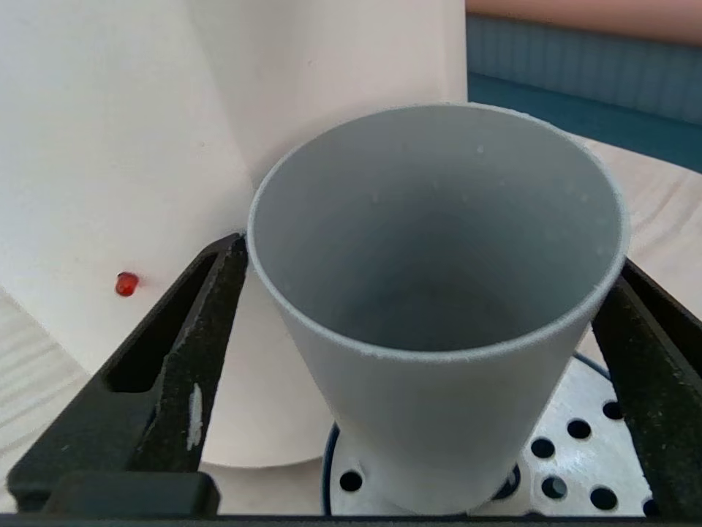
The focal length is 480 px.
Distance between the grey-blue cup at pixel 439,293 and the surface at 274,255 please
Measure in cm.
6.6

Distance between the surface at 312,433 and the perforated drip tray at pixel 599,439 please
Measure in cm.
11.2

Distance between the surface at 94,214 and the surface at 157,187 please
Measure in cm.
2.0

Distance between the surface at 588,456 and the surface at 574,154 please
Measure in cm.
11.8

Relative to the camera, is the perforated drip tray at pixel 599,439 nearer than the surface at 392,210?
no

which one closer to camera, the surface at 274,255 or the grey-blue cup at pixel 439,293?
surface at 274,255

